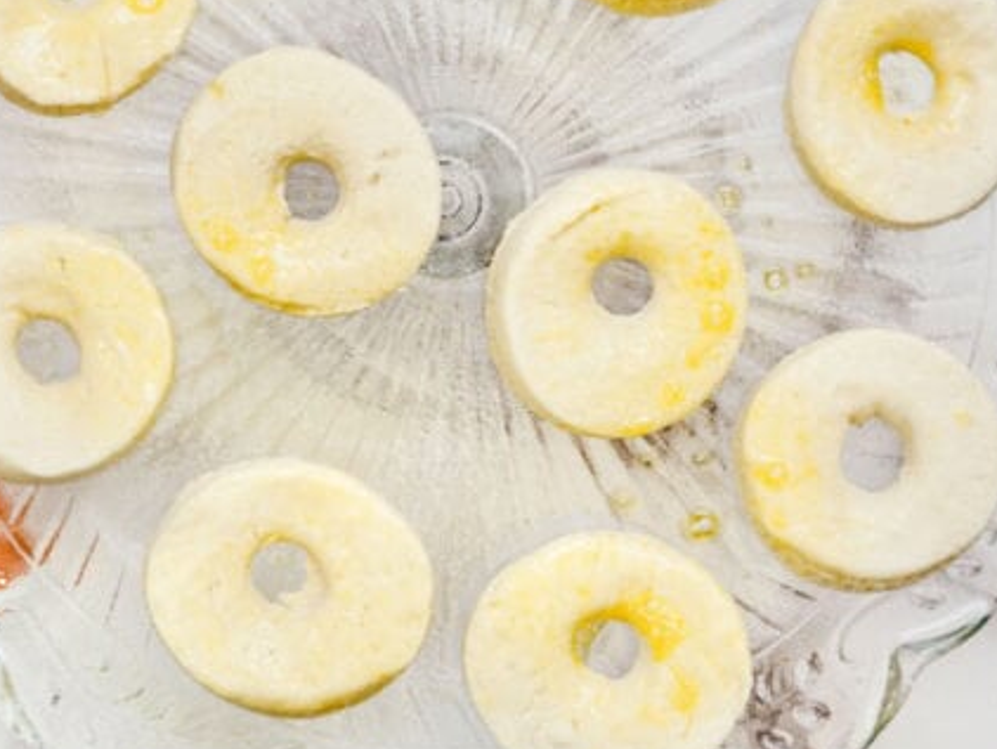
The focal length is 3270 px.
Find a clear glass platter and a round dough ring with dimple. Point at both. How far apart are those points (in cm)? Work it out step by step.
Clear glass platter: pixel (494, 138), depth ≈ 75.7 cm
Round dough ring with dimple: pixel (305, 620), depth ≈ 70.3 cm
Gap across the image ≈ 11.2 cm
Depth gap = 75.7 - 70.3 = 5.4 cm
Straight-line distance = √(gap across the image² + depth gap²) = √(11.2² + 5.4²) = 12.4 cm
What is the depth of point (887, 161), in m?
0.71
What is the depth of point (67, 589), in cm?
73.0
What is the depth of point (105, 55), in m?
0.71
